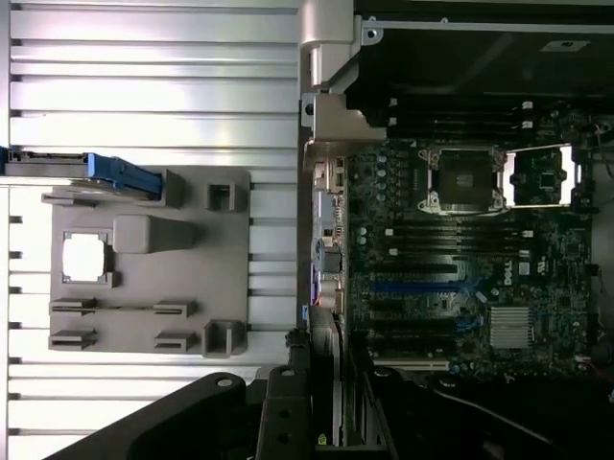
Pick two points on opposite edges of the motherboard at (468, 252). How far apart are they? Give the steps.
Actual size ≈ 25.3 cm
Endpoints: (468, 143), (468, 375)
Size in the image = 375 − 143 = 232 px
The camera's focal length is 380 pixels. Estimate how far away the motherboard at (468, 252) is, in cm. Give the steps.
Depth = focal length × actual size / size in the image = 380 × 25.3 / 232 = 41.4 cm
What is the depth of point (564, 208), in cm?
41.0
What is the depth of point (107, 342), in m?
0.417
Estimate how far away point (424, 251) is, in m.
0.407
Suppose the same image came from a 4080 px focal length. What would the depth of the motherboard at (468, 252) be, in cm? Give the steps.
Depth = focal length × actual size / size in the image = 4080 × 25.3 / 232 = 444.9 cm
